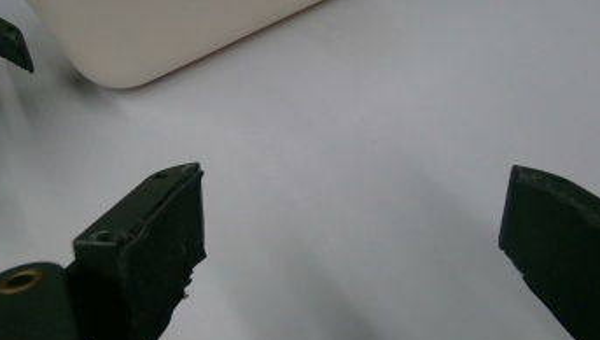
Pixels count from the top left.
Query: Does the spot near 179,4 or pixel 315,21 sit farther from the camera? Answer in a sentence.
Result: I'd go with pixel 315,21.
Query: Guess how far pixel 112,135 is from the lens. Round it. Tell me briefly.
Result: Somewhere near 24 centimeters.
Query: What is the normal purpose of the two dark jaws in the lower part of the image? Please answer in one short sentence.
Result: They are normally used to grasp and hold objects.
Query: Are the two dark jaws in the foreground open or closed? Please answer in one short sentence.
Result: The jaws are open.
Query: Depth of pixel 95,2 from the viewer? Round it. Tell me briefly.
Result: About 20 centimeters from the camera.
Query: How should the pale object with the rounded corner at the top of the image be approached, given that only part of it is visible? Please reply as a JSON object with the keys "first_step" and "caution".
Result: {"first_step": "Move the camera so that the whole object comes into view before attempting a grasp.", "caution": "Approach slowly and avoid striking its edge, as its full shape and contents cannot be seen."}
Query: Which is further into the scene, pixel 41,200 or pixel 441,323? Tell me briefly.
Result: pixel 41,200
